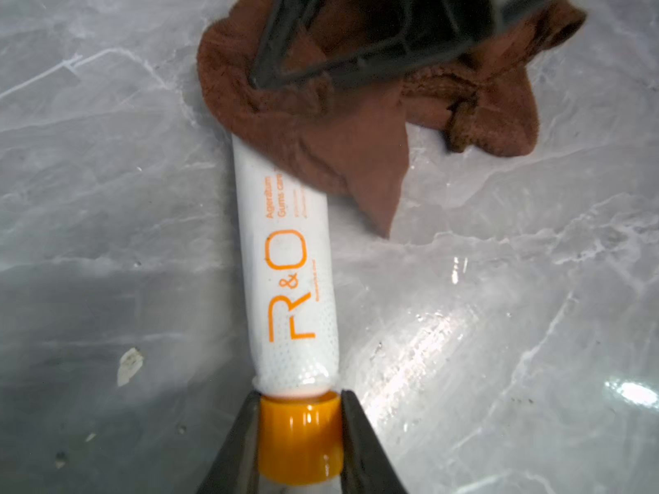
- I'm trying to figure out how much farther back pixel <544, 394> is than pixel <113, 291>. Any idea? A rough figure will do. Tell me briefly.
- Seen from the camera, pixel <544, 394> lies further off than pixel <113, 291> by about 1 inch.
- Please estimate how far pixel <373, 126> lies from pixel <108, 121>. A rough figure will do. Tell me briefly.
- Taking depth into account, pixel <373, 126> and pixel <108, 121> are 5 inches apart.
- How far from the camera would you say pixel <373, 126> is? A rough figure will do. Tell me briefly.
- From the lens, pixel <373, 126> is about 5 inches away.
- Nearer to camera: pixel <522, 311>, or pixel <576, 161>? Tell me briefly.
- Between pixel <576, 161> and pixel <522, 311>, the nearer to the camera turns out to be pixel <522, 311>.
- Depth reading at pixel <423, 105>? A rough figure will do. Tell me briefly.
- The estimated depth of pixel <423, 105> from the camera is 6 inches.
- Report the depth value at pixel <108, 121>. A rough figure will do. Tell me briefly.
- Looking through the camera, pixel <108, 121> is about 5 inches away.
